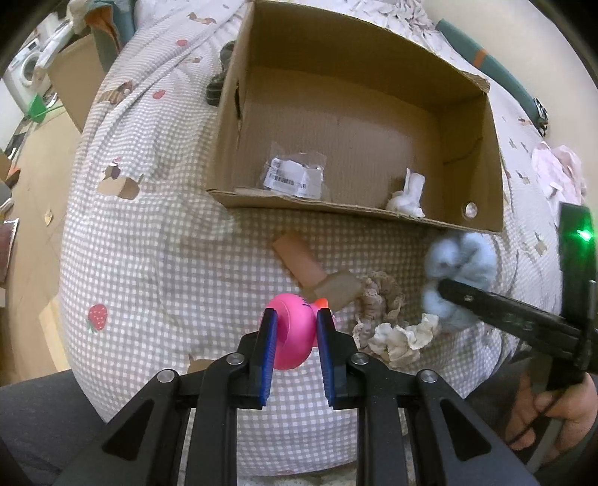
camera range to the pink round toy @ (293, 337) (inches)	4.2
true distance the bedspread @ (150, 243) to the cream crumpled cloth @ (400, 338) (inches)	8.7
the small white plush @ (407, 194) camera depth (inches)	9.0
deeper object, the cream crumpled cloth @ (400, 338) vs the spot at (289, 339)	cream crumpled cloth @ (400, 338)
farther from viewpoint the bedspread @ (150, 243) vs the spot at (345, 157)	spot at (345, 157)
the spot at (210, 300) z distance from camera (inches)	6.8
